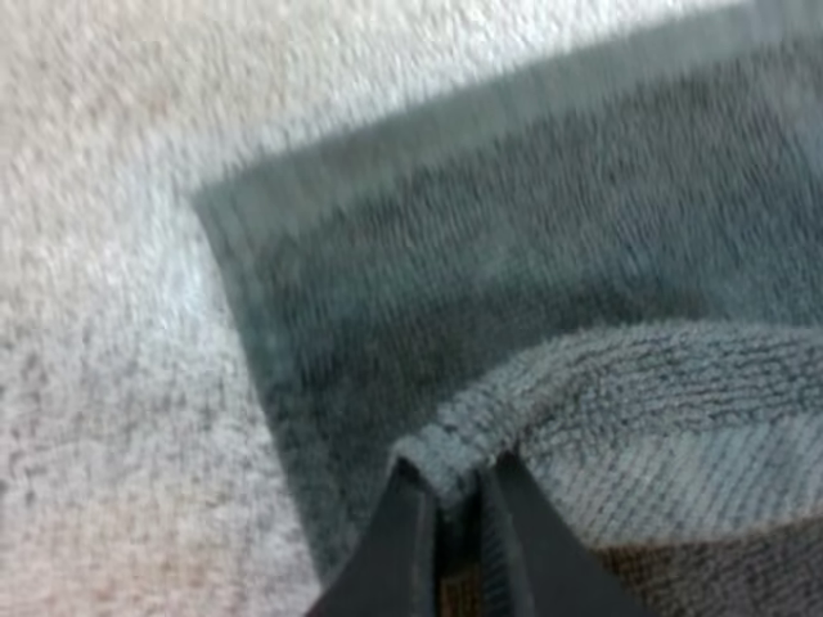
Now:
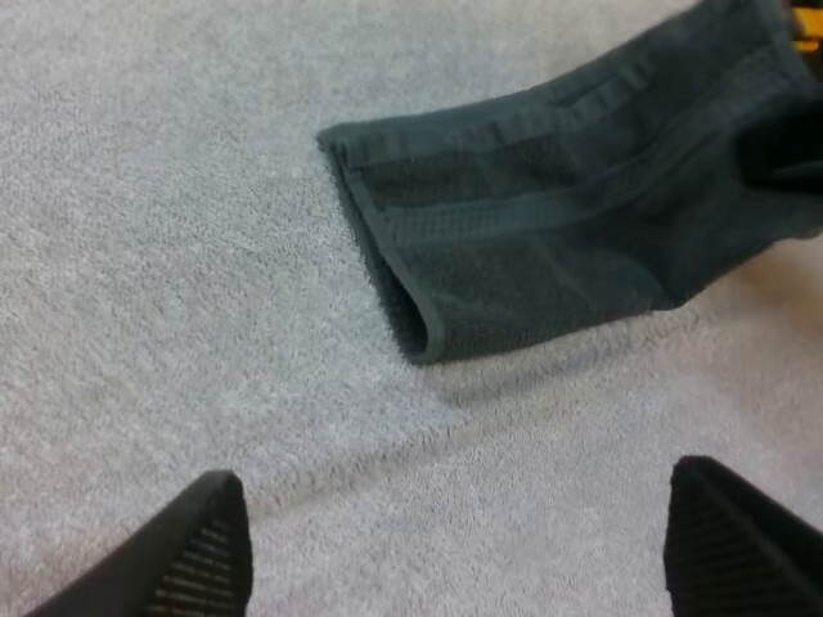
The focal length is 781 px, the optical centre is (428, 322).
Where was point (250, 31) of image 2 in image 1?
out of view
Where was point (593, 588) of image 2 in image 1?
out of view
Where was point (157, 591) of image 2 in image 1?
on the gripper
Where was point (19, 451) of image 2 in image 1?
out of view
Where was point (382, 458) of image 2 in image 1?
out of view
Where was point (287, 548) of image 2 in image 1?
out of view
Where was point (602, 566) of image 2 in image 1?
out of view
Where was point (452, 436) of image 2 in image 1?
out of view
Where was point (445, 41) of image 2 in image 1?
out of view
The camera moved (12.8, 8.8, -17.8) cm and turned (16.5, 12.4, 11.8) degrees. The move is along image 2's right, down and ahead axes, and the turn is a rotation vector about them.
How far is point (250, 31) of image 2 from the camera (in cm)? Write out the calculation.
Match in image 1: out of view, so can't triangulate
Depth ≈ 40.6 cm
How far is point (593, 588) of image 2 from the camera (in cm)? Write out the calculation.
Match in image 1: out of view, so can't triangulate
Depth ≈ 37.3 cm
